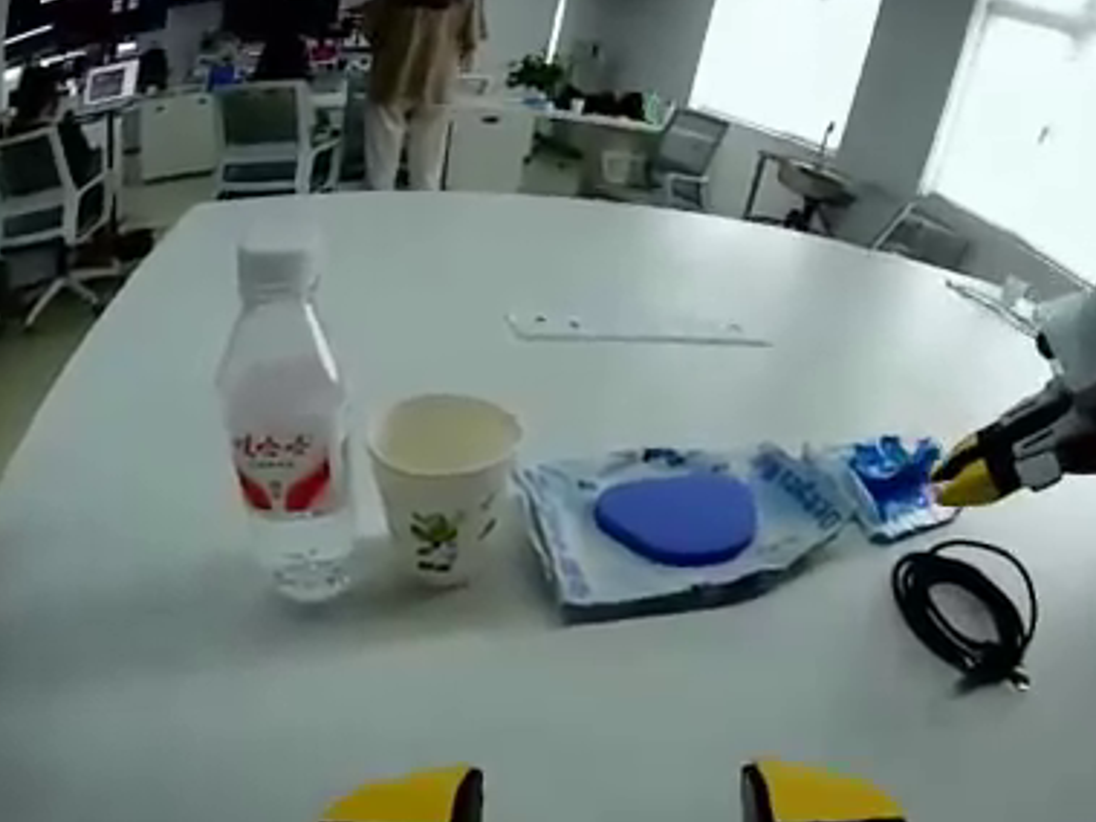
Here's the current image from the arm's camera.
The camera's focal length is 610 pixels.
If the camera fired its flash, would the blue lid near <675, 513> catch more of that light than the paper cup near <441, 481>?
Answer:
No
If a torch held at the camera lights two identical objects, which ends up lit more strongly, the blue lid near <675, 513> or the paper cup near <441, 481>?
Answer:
The paper cup
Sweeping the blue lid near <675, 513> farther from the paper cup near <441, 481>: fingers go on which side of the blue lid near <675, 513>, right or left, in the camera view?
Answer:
Left
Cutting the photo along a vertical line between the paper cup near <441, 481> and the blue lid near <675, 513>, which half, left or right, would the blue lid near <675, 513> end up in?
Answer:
Right
